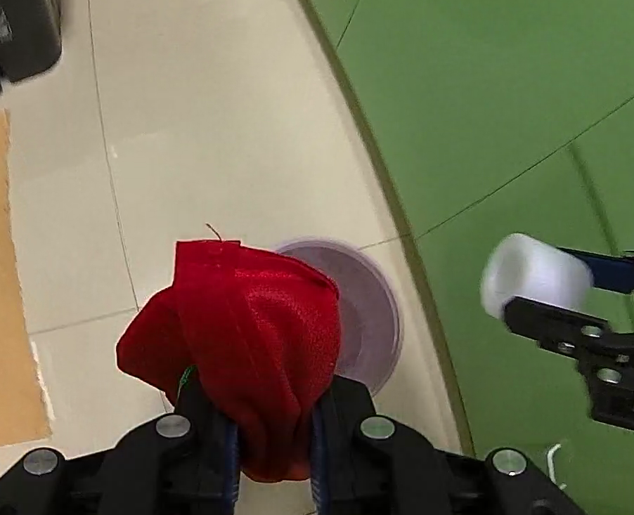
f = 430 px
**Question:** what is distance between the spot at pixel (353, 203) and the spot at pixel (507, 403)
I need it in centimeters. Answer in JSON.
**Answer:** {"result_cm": 43.0}

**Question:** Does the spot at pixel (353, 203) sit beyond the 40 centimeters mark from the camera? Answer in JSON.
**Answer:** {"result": true}

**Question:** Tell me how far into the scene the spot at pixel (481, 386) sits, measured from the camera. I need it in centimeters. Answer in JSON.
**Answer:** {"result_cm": 62.4}

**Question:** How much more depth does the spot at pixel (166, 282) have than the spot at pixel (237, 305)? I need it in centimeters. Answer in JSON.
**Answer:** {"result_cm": 56.3}

